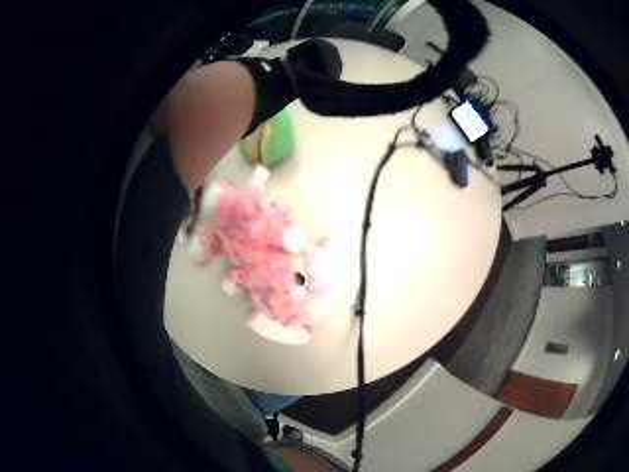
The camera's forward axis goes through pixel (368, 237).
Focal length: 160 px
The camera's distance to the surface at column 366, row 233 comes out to 0.222 meters.
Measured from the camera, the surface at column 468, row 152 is 0.375 meters away.
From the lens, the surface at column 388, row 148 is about 0.266 meters away.
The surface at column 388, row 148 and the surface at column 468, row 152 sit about 0.299 meters from each other.
